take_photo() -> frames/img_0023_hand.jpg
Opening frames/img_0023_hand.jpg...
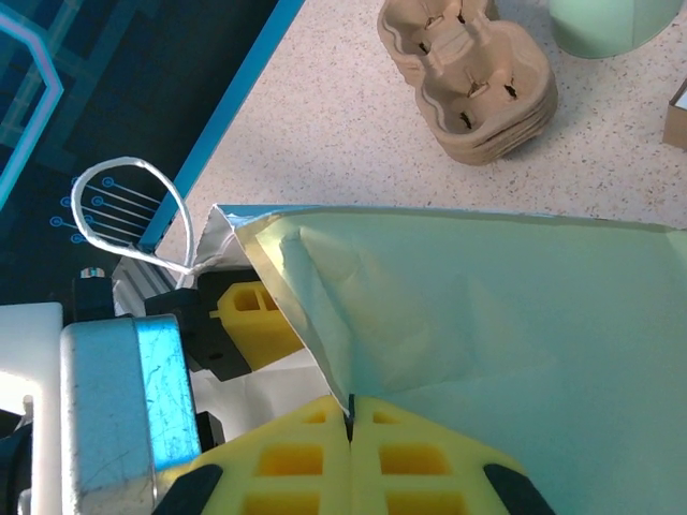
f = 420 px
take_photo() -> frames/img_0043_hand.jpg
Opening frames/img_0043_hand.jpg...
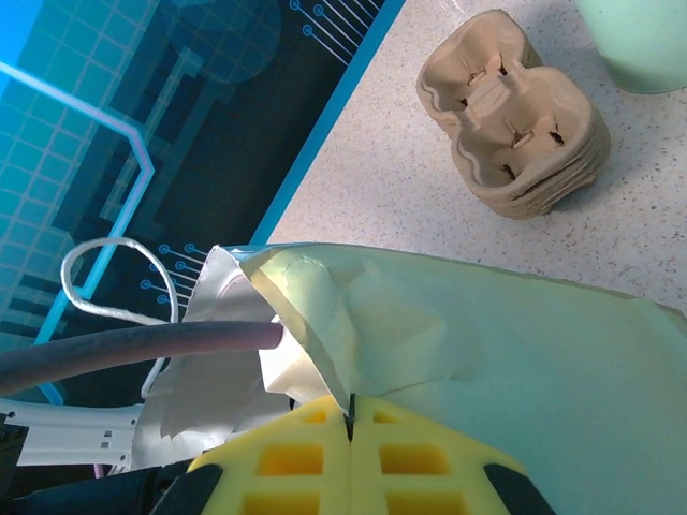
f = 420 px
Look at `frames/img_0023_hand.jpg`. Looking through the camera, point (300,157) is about 57.7 centimeters away.
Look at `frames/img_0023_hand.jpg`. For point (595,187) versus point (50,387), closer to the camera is point (50,387).
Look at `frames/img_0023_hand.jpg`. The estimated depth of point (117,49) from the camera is 59.8 centimeters.
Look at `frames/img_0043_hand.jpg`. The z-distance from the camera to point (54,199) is 62.3 centimeters.
